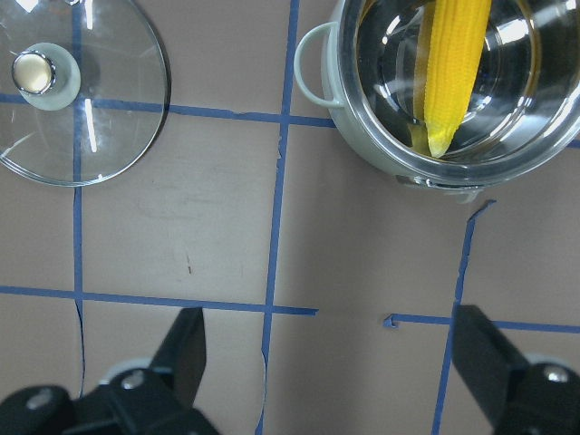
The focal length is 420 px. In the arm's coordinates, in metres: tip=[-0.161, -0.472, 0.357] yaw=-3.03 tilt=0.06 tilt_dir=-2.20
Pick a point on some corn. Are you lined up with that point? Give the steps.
Corn: at (459, 20)
Spot straight below the gripper: (301, 200)
Offset right in the image ≈ 0.151 m
Offset up in the image ≈ 0.180 m
Image right, in the arm's axes = (cos(yaw), sin(yaw)) = (cos(-3.03), sin(-3.03)) = (-0.994, -0.111)
Image up, in the arm's axes = (-sin(yaw), cos(yaw)) = (0.111, -0.994)
Move = offset right * image right + offset up * image up = 0.151 * (-0.994, -0.111) + 0.180 * (0.111, -0.994) = (-0.130, -0.196) m
New position = tip + move = (-0.161, -0.472) + (-0.130, -0.196) = (-0.291, -0.668) m
Distance to move = sqrt((-0.130)^2 + (-0.196)^2) = 0.235 m
Lined up (within 0.02 m)? 0.235 >= 0.02, so no
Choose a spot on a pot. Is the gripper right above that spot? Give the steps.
Pot: at (522, 118)
Spot straight below the gripper: (301, 200)
Offset right in the image ≈ 0.225 m
Offset up in the image ≈ 0.089 m
Image right, in the arm's axes = (cos(yaw), sin(yaw)) = (cos(-3.03), sin(-3.03)) = (-0.994, -0.111)
Image up, in the arm's axes = (-sin(yaw), cos(yaw)) = (0.111, -0.994)
Move = offset right * image right + offset up * image up = 0.225 * (-0.994, -0.111) + 0.089 * (0.111, -0.994) = (-0.214, -0.113) m
New position = tip + move = (-0.161, -0.472) + (-0.214, -0.113) = (-0.375, -0.585) m
Distance to move = sqrt((-0.214)^2 + (-0.113)^2) = 0.242 m
Lined up (within 0.02 m)? 0.242 >= 0.02, so no
